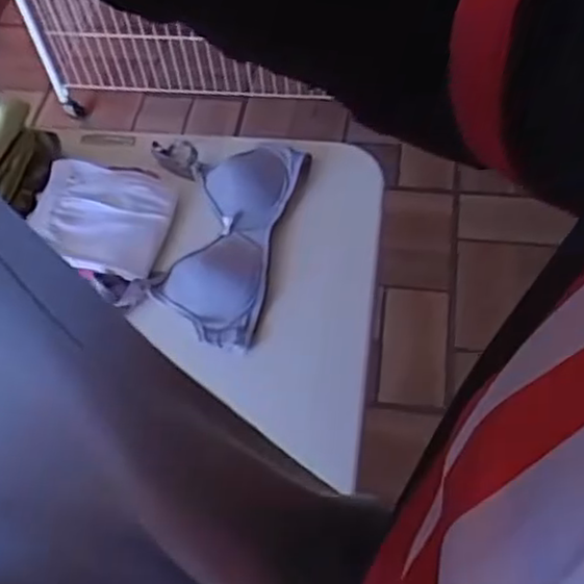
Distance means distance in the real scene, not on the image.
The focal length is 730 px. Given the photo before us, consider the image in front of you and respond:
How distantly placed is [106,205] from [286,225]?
214 mm

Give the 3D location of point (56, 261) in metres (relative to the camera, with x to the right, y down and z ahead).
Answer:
(-0.116, -0.015, 0.359)

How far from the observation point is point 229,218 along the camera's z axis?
0.864 meters

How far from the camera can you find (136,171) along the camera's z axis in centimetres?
89.7

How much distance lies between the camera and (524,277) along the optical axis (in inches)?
60.49

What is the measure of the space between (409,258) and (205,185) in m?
0.823

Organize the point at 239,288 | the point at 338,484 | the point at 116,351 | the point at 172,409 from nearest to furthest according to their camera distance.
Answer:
the point at 116,351 → the point at 172,409 → the point at 239,288 → the point at 338,484

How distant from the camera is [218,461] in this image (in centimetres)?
48.9

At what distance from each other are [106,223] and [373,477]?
31.61 inches

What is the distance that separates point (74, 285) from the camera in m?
0.374

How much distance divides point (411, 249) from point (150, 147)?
813mm

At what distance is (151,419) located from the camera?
17.11 inches

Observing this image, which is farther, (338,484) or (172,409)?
(338,484)

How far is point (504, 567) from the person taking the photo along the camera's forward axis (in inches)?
10.83

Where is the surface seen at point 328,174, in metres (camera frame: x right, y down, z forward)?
(0.045, -0.146, 0.901)

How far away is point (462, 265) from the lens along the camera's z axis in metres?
1.596

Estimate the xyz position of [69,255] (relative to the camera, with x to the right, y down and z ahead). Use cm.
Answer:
(-25.7, -4.2, 84.1)

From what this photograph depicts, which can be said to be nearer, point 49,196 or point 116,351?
point 116,351

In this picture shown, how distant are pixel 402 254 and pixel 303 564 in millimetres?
1159

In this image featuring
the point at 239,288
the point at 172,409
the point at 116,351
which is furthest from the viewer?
the point at 239,288

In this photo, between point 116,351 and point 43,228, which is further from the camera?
point 43,228

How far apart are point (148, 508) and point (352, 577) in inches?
7.92

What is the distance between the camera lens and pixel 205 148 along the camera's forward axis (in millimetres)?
972
